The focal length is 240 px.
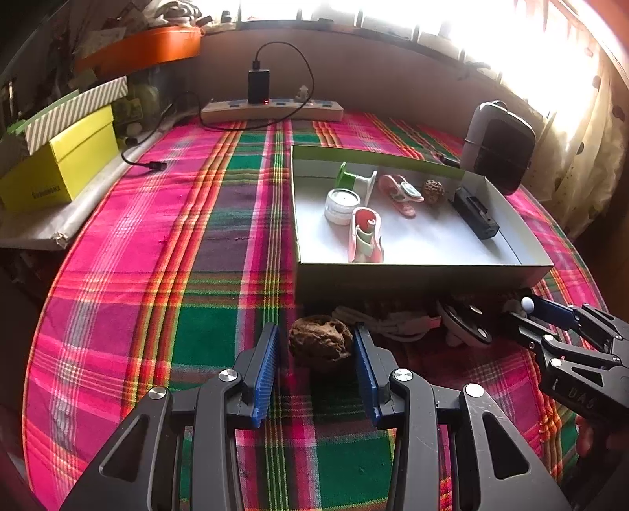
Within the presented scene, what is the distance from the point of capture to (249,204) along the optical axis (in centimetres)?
19.6

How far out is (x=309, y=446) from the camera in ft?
0.301

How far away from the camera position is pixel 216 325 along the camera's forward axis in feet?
0.416

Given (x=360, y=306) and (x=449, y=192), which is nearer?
(x=360, y=306)

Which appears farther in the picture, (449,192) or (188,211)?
(449,192)

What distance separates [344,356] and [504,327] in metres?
0.137

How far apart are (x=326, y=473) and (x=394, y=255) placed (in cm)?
14.9

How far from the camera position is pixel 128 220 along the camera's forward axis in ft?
0.566

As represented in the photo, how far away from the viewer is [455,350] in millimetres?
129

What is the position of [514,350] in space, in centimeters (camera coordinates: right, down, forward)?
(15.3, 6.3, 13.0)

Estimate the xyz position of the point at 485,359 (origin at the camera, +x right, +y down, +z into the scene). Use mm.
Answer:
(116, 63, 125)

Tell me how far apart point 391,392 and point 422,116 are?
25.55 inches

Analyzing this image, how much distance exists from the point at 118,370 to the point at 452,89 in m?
0.765

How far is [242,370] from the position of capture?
81 mm

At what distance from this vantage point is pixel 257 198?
0.665 feet

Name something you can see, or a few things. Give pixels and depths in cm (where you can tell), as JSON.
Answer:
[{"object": "green spool", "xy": [350, 179], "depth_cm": 19.1}, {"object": "white jar", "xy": [341, 204], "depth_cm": 17.6}, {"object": "coiled white cable", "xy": [389, 322]}, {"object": "black charger", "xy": [259, 86], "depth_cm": 33.1}, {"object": "brown wrinkled nut", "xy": [320, 342], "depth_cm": 10.3}, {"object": "orange tray", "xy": [145, 47]}]

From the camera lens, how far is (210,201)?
0.197 m

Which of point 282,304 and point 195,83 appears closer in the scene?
point 282,304
